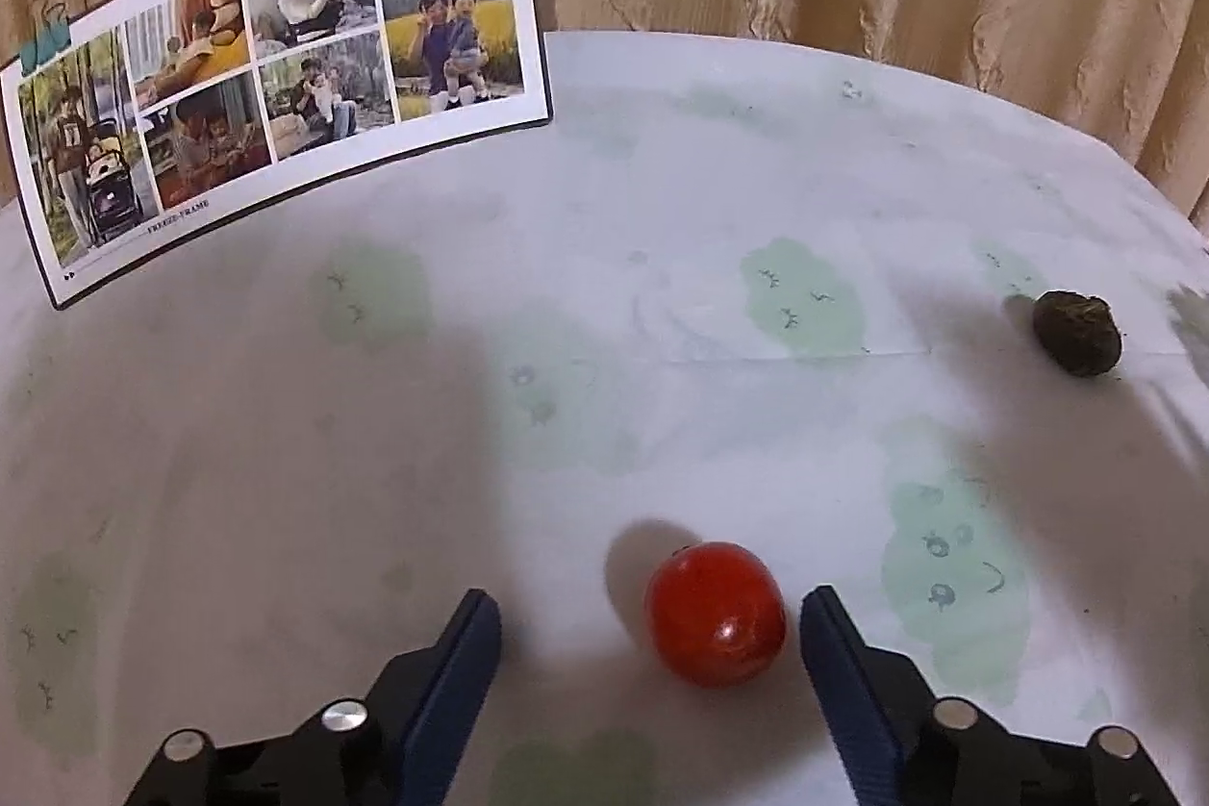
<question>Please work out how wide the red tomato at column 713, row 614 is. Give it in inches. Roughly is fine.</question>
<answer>Around 1 in</answer>
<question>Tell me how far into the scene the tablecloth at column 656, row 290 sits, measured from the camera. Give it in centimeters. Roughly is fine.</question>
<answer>Around 20 cm</answer>
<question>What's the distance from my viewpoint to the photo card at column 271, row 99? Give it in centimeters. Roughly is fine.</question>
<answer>Around 20 cm</answer>
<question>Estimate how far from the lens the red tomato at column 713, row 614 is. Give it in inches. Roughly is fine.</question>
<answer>Around 4 in</answer>
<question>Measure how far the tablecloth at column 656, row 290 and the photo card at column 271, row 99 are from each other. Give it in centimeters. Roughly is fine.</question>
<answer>Around 22 cm</answer>
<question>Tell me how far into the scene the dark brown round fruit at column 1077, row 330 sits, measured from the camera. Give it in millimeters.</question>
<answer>Around 184 mm</answer>
